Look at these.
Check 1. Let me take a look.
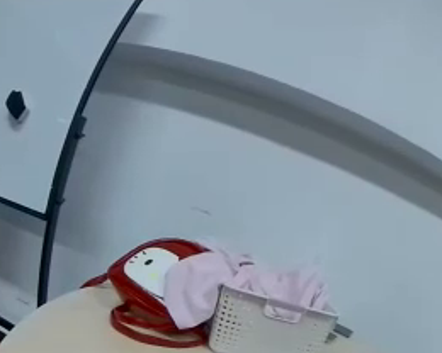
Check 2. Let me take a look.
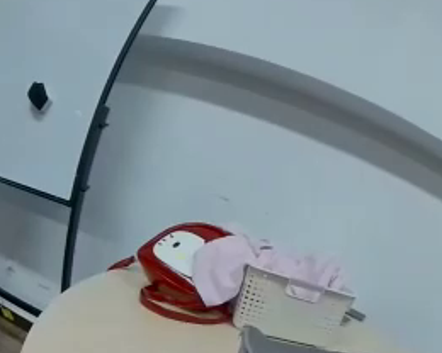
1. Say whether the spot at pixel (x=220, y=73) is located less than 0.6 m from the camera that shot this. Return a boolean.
False
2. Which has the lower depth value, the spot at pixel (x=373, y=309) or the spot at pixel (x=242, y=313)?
The spot at pixel (x=242, y=313)
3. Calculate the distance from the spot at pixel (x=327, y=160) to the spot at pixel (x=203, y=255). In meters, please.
0.673 m
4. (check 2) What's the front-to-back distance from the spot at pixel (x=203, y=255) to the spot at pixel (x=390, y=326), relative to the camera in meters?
0.292 m
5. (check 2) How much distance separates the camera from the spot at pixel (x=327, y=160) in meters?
0.957 m
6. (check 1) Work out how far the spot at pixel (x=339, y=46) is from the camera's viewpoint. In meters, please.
0.883 m
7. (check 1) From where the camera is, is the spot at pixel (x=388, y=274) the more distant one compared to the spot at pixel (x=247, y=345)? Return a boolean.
True
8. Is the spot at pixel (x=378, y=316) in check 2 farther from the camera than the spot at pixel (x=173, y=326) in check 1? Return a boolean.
True
